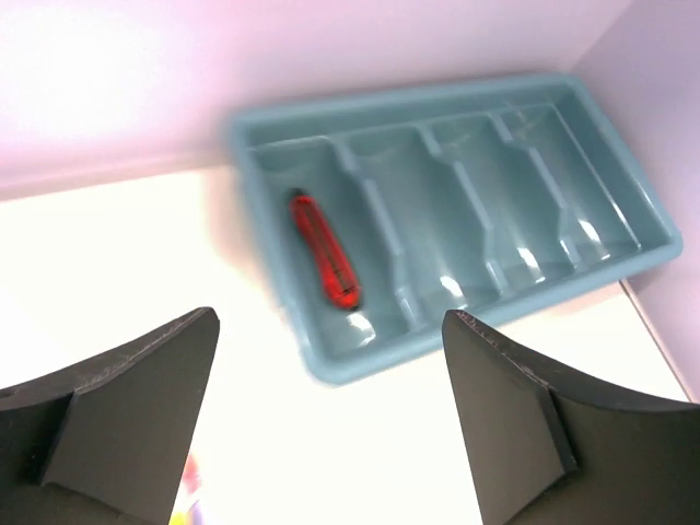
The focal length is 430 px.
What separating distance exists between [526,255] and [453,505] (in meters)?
0.316

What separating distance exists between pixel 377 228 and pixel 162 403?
1.225 feet

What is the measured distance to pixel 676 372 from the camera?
0.585 m

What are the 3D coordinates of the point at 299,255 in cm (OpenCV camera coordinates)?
(-5.2, -1.6, 48.3)

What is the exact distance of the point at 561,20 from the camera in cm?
54.9

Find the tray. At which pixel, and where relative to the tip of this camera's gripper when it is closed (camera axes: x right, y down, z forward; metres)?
[361,366], offset (0.019, 0.069, 0.226)

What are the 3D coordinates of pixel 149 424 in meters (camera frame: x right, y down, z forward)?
(-0.047, 0.037, 0.101)

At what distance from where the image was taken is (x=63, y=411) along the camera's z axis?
0.231 feet

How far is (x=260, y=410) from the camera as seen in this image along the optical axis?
429 millimetres

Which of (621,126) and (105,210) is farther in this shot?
(621,126)

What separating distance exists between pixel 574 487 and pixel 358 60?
50.0 cm

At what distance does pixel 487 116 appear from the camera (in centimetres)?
59.3

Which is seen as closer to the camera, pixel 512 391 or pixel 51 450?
pixel 51 450

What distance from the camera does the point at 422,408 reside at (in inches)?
18.46

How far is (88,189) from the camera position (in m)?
0.475

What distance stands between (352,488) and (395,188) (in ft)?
1.167

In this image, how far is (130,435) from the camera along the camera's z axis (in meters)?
0.092

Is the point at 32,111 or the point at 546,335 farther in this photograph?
the point at 546,335
